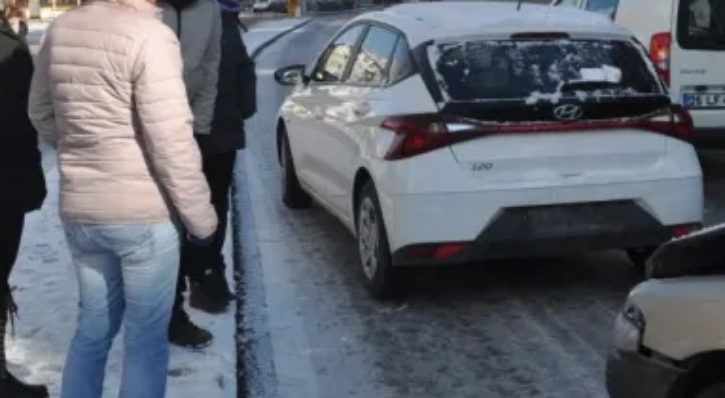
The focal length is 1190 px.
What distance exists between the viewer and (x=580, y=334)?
564 centimetres

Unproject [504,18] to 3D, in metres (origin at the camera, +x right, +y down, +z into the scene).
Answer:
(0.78, -1.00, 6.51)

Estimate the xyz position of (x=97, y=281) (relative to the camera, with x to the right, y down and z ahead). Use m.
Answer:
(-0.79, 0.24, 3.70)

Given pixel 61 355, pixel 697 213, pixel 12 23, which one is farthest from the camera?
pixel 697 213

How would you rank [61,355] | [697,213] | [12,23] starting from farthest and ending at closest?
1. [697,213]
2. [61,355]
3. [12,23]

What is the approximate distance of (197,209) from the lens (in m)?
3.55

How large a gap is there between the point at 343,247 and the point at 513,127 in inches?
81.0

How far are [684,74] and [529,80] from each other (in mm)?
4112

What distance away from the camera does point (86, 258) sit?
3.69 m

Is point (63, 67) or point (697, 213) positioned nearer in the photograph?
point (63, 67)

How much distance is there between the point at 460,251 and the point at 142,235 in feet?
8.50

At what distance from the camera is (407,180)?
19.3 feet

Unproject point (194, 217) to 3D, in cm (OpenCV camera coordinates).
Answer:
(-49, 5, 353)

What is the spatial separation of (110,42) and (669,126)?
3489 millimetres

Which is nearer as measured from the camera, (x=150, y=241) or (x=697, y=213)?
(x=150, y=241)

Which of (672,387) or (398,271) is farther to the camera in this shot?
(398,271)

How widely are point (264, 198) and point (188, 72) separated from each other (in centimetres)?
408

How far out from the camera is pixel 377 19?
7.27 metres

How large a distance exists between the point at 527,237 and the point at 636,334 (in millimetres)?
2350

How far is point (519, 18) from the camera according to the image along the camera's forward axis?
6511 mm

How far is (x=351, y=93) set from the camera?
699 cm

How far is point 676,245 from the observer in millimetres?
3619

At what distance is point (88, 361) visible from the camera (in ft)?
12.5
